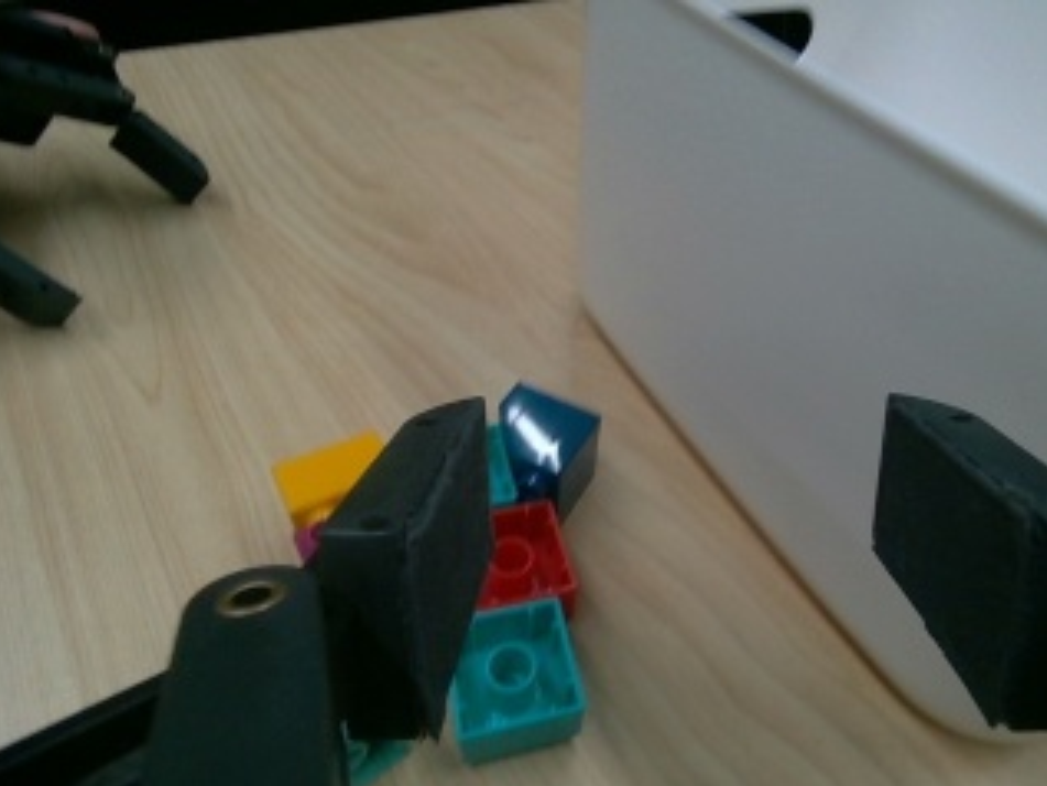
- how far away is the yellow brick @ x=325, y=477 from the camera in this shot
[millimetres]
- I'd say 208 mm.
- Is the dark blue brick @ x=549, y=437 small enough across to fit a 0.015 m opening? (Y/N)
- N
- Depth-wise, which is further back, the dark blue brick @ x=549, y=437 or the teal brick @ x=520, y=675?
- The dark blue brick is farther.
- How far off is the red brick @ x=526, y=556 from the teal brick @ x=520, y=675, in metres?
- They're about 0.033 m apart.
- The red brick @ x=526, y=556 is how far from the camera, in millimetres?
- 209 mm.
